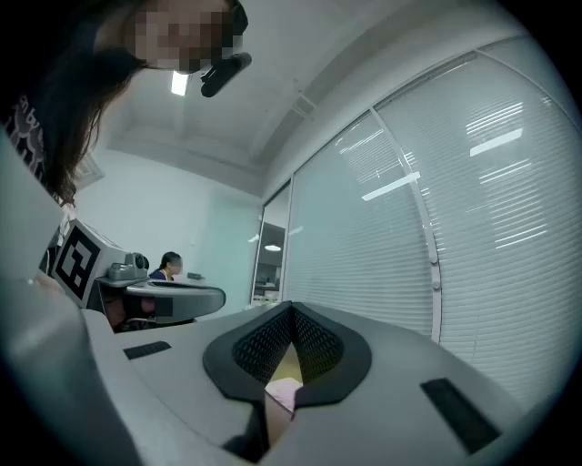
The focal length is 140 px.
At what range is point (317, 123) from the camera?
1.526 m

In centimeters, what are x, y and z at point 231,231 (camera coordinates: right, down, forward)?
(-92.8, -1.3, 204.5)

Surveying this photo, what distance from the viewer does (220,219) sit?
1.995 m

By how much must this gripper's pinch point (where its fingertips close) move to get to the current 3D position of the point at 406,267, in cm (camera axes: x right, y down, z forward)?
(50.3, 9.5, 36.7)

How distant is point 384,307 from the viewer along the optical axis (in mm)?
503

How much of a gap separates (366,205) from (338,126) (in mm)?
1012

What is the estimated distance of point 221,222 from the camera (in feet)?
6.541

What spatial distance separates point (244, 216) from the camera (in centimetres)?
221.8

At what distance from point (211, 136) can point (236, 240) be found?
2.238 m

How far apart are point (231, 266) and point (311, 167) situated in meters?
1.724

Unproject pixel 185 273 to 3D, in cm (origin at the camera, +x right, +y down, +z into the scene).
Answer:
(-142.5, 55.9, 155.9)

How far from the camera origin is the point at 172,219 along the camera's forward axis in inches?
63.34

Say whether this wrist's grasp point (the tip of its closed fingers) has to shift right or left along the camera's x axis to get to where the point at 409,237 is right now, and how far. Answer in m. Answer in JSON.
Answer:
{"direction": "right", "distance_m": 0.533}

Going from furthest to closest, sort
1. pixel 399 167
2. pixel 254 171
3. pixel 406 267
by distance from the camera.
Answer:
pixel 254 171 → pixel 399 167 → pixel 406 267

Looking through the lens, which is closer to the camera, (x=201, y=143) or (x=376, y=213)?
(x=376, y=213)

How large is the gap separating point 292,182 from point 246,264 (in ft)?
4.543

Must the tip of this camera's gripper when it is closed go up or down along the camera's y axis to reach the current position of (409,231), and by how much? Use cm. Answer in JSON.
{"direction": "up", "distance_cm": 5.7}

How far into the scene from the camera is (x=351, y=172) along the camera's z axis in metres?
0.892

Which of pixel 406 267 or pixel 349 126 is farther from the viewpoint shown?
pixel 349 126

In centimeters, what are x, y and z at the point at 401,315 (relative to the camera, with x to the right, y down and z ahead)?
(46.2, 34.6, 42.7)

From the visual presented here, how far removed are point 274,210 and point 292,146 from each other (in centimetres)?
126.0

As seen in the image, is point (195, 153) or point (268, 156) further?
point (268, 156)

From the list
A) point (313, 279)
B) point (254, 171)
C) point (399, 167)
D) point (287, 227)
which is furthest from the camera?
point (254, 171)

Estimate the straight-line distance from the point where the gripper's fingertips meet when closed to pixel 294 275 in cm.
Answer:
108.6

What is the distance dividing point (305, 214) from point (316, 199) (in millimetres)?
169

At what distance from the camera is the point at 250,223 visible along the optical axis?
2.251 meters

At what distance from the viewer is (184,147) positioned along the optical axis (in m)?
1.919
